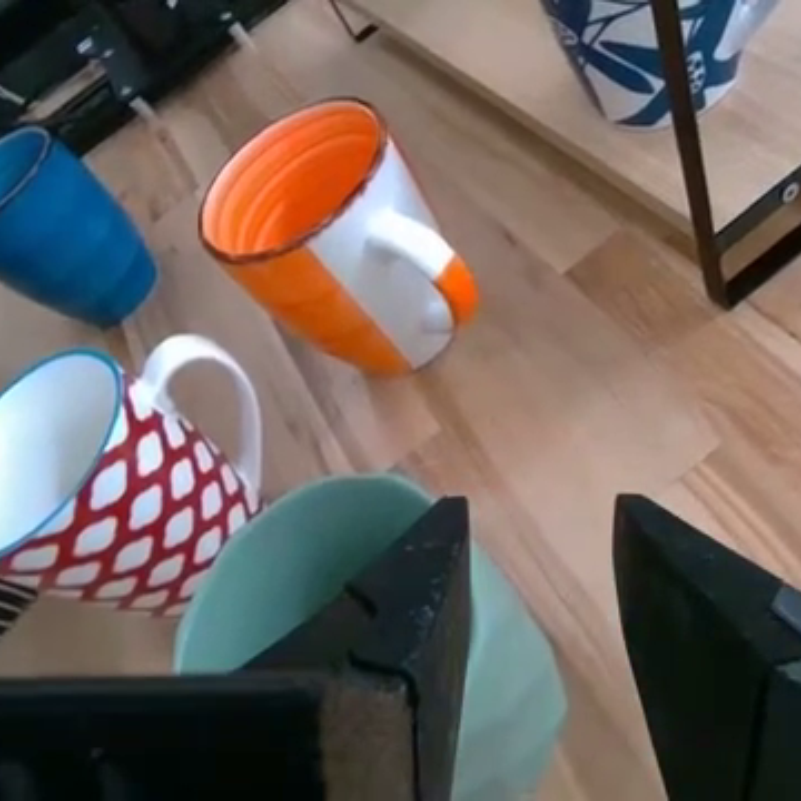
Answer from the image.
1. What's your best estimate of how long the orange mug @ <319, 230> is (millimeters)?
Around 120 millimeters, longest side.
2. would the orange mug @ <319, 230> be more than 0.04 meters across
Yes
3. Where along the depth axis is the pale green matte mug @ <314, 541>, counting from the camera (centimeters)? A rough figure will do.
22 centimeters, roughly.
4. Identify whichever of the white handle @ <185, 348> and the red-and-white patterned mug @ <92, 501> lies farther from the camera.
The white handle is further.
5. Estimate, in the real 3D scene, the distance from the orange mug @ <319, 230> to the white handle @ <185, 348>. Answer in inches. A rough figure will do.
Around 3 inches, point to point.
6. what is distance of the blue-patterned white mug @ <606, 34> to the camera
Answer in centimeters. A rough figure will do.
It's 26 centimeters away.
